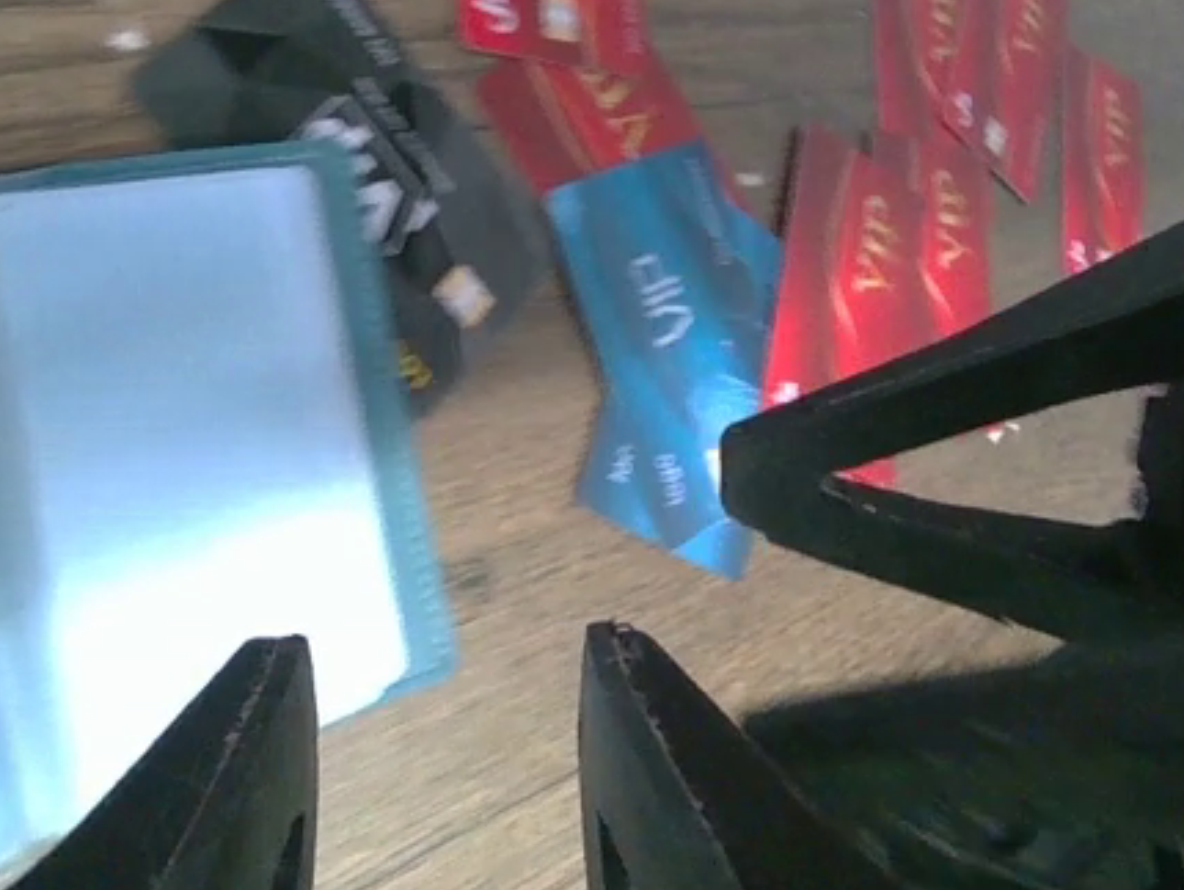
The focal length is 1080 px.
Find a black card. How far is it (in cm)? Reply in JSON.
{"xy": [296, 59], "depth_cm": 20.8}
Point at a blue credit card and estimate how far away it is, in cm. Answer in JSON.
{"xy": [673, 274], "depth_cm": 25.4}
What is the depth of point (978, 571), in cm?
15.7
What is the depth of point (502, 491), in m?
0.222
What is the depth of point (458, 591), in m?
0.213
